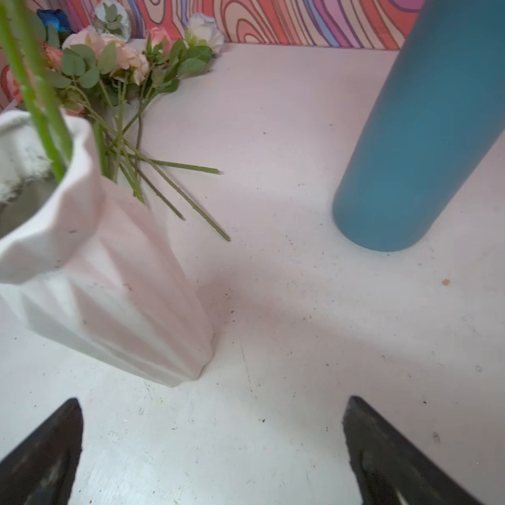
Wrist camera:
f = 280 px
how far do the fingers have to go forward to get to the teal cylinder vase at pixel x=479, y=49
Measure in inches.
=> Something like 4.9 in.
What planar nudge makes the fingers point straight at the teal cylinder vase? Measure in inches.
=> Shift it 5.7 in to the right and 4.4 in up.
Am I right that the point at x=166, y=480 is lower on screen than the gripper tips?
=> Yes.
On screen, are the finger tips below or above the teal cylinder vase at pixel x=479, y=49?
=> In the image, the finger tips are below the teal cylinder vase at pixel x=479, y=49.
